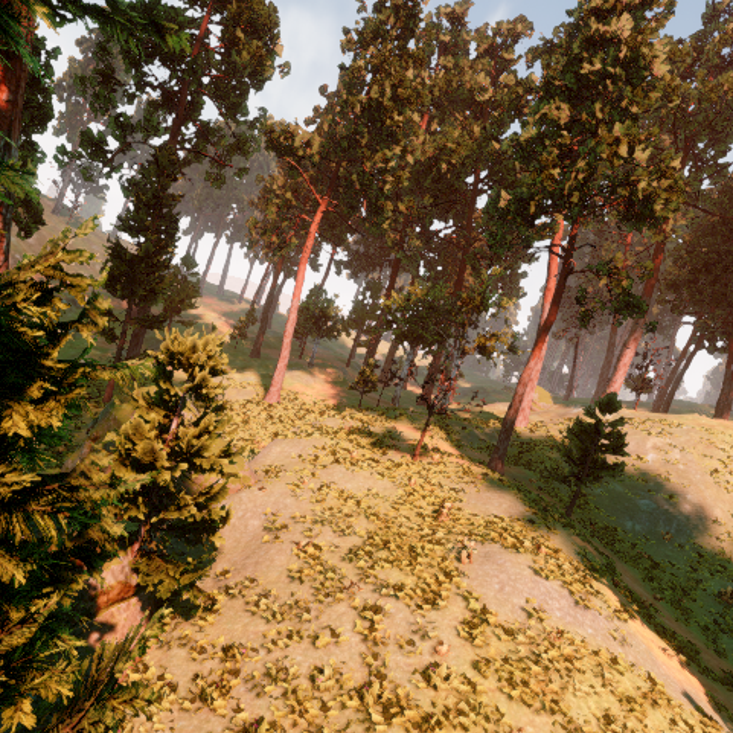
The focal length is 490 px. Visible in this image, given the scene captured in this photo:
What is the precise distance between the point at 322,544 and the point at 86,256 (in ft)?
45.1

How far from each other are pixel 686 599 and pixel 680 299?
35884 mm

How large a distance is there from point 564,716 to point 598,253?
2852 inches

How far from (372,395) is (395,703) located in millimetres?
35174

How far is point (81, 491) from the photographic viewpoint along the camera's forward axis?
3.74 meters

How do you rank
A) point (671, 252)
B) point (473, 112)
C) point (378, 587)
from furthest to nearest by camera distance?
point (671, 252)
point (473, 112)
point (378, 587)

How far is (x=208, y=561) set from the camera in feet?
53.4

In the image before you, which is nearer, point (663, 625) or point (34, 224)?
point (663, 625)

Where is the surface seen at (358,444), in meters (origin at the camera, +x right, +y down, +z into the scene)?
(-0.49, 3.96, 24.37)

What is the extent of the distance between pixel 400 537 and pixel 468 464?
26.8 ft

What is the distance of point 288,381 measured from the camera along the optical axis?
4118 cm

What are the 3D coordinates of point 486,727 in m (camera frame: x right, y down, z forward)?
(2.63, 8.05, 10.73)

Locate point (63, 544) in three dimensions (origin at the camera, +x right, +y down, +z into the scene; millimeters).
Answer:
(-3521, 2069, 5343)

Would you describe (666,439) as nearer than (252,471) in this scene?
No

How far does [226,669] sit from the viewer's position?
1164 cm

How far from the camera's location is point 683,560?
23941 millimetres

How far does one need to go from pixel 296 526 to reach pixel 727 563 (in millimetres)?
20968

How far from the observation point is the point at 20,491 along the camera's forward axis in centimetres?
365

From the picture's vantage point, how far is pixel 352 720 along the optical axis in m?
10.5

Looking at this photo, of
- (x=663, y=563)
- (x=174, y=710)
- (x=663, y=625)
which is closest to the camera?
(x=174, y=710)

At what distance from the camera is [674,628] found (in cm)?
1864

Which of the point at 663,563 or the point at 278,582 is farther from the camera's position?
the point at 663,563

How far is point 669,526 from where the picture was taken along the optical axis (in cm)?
2568
